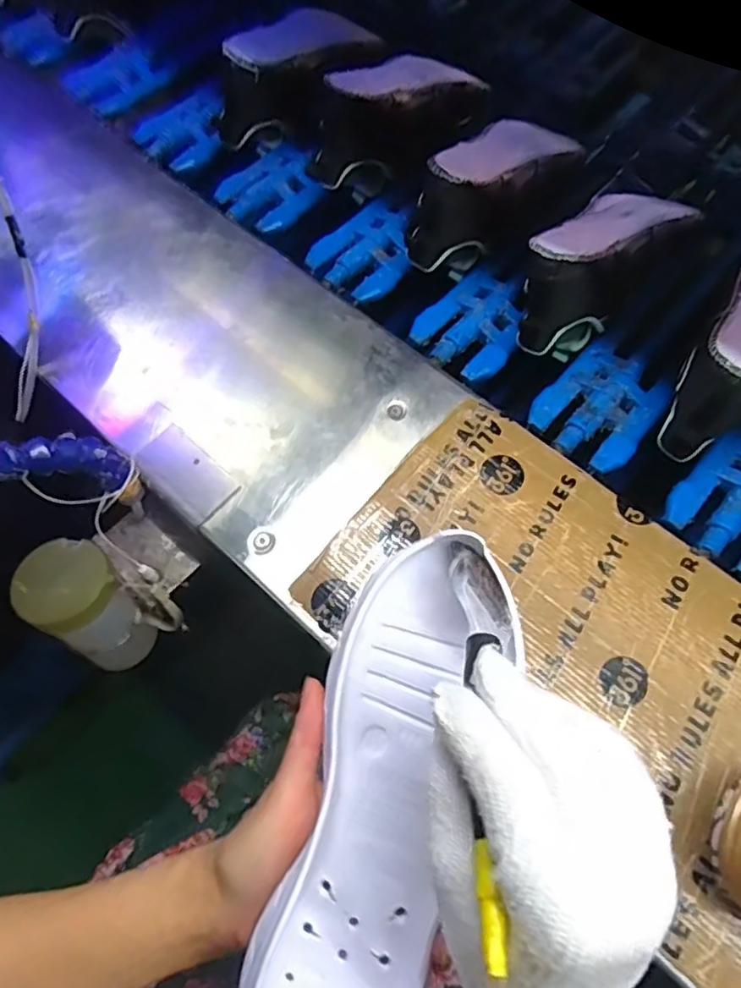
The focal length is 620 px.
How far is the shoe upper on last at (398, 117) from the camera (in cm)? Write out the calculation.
Edges: (322, 100), (487, 100)
Actual size ≈ 16.8 cm
Apparent size = 487 - 322 = 165 px
Distance from the camera = focal length * actual size / apparent size = 620 * 16.8 / 165 = 63.1 cm
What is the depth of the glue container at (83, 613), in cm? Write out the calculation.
Edges: (38, 547), (126, 670)
Actual size ≈ 12.9 cm
Apparent size = sqrt((126 - 38)^2 + (670 - 547)^2) = 151 px
Distance from the camera = focal length * actual size / apparent size = 620 * 12.9 / 151 = 53.0 cm
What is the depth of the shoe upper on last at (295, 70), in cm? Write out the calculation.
Edges: (219, 117), (385, 49)
Actual size ≈ 19.2 cm
Apparent size = sqrt((385 - 219)^2 + (117 - 49)^2) = 179 px
Distance from the camera = focal length * actual size / apparent size = 620 * 19.2 / 179 = 66.5 cm
